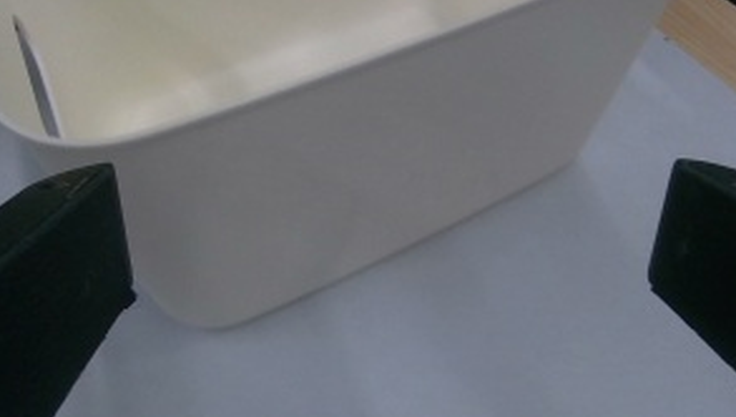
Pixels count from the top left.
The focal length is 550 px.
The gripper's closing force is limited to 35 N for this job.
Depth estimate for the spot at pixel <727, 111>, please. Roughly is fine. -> 34 cm
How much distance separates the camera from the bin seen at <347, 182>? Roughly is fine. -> 19 cm
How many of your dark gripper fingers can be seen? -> Two of my gripper fingers can be seen.
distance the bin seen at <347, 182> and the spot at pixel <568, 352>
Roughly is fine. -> 14 cm
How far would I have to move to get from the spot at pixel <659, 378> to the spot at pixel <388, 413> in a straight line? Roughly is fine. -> 12 cm
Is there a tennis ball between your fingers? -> No, there isn't one.
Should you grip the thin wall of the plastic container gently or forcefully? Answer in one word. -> Gently
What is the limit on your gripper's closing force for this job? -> My closing force is limited to 35 N.
